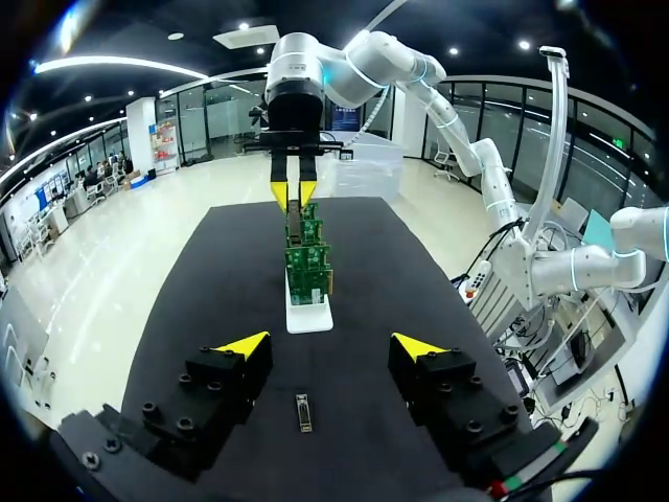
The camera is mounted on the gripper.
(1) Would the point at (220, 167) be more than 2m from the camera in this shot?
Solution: yep
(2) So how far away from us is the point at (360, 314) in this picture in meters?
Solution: 0.40m
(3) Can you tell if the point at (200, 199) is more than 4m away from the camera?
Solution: nope
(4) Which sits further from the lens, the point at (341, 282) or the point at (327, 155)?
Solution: the point at (327, 155)
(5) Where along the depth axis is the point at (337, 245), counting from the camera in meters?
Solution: 0.58m
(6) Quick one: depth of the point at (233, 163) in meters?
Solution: 4.47m
